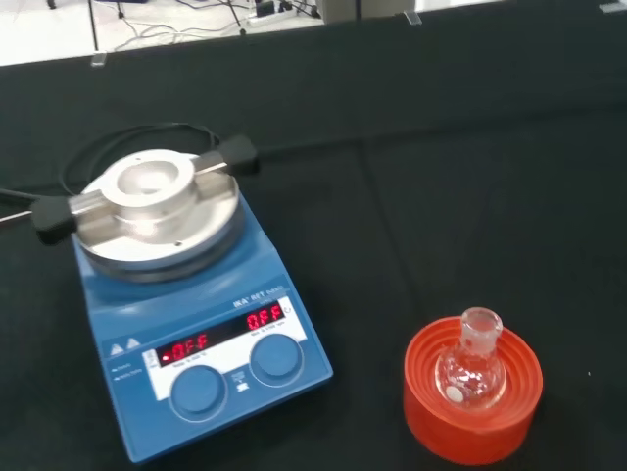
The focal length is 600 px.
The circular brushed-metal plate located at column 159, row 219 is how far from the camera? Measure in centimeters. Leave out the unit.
49.0
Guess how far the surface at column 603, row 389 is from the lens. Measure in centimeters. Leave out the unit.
46.3
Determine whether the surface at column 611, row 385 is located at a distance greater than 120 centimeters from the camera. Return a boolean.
false
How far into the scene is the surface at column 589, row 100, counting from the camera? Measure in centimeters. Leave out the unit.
76.1
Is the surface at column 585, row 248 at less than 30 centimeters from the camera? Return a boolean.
false
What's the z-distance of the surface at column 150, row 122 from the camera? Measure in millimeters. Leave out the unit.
792
